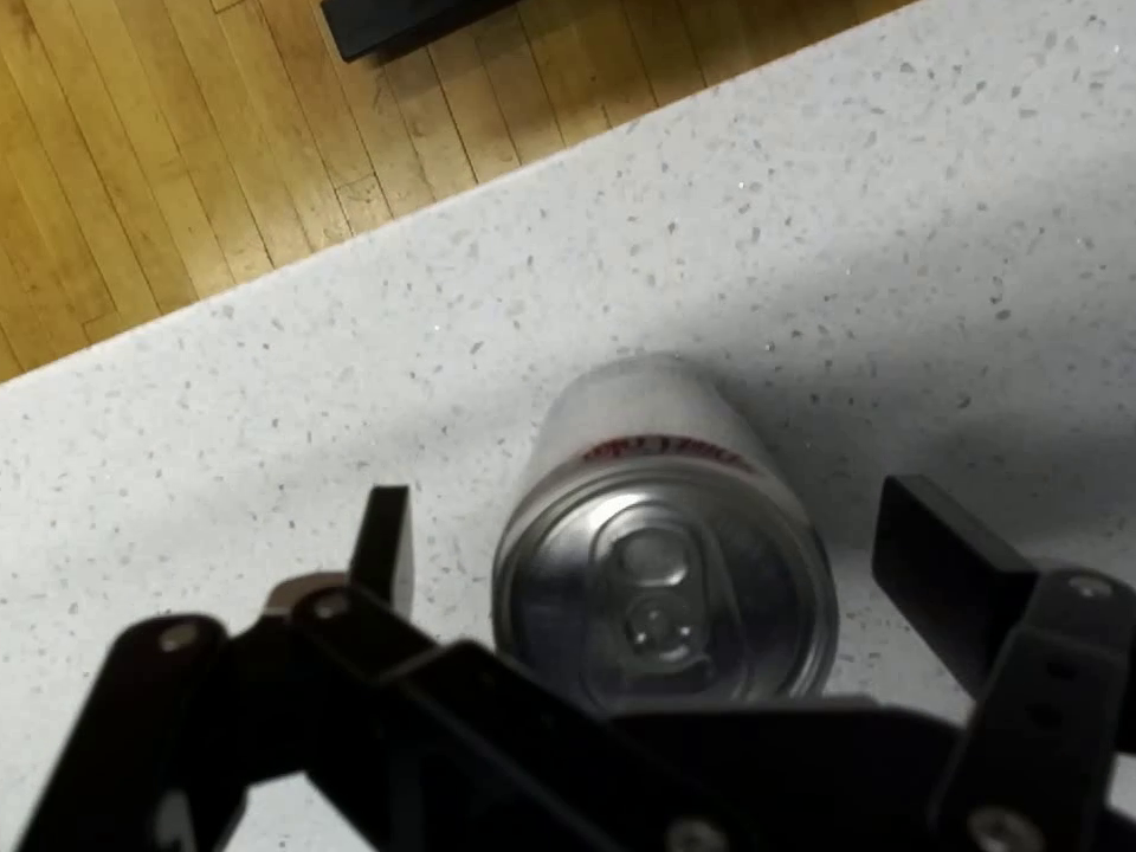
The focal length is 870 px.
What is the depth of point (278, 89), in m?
1.08
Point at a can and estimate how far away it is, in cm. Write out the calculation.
Position in the image: (660, 589)
Edge pixels: (500, 541), (811, 526)
Size in pixels = √((811 - 500)² + (541 - 526)²) = 311 px
Real size ≈ 4.9 cm
Depth = focal length × real size / size in pixels = 870 × 4.9 / 311 = 13.7 cm
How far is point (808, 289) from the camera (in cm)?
22.2
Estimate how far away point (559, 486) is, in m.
0.14
